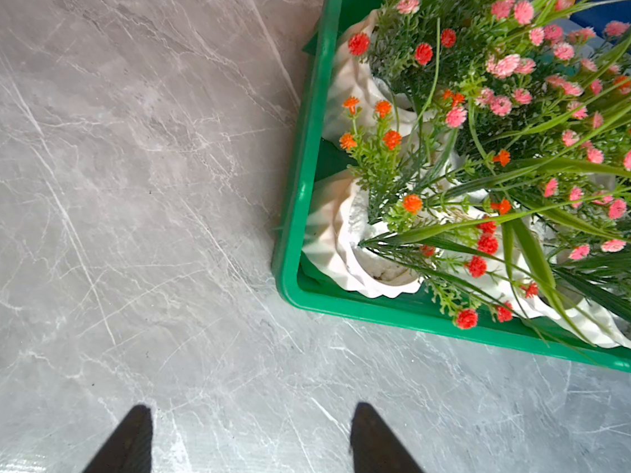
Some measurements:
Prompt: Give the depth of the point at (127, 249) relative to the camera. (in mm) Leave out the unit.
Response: 261

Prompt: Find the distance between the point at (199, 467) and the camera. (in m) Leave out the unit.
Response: 0.282

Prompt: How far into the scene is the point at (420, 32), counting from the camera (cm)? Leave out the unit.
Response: 22.8

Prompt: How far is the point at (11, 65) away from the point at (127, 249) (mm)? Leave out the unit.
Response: 146

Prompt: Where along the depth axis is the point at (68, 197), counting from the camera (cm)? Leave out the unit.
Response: 24.3

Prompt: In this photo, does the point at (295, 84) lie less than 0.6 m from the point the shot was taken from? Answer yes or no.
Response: Yes

